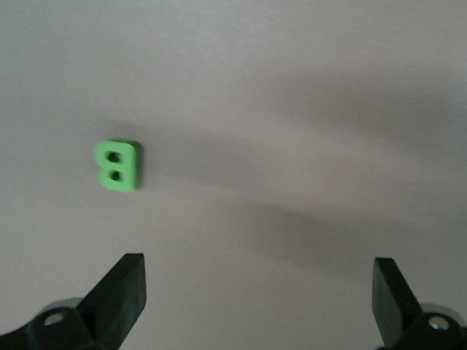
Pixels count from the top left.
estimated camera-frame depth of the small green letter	0.24m
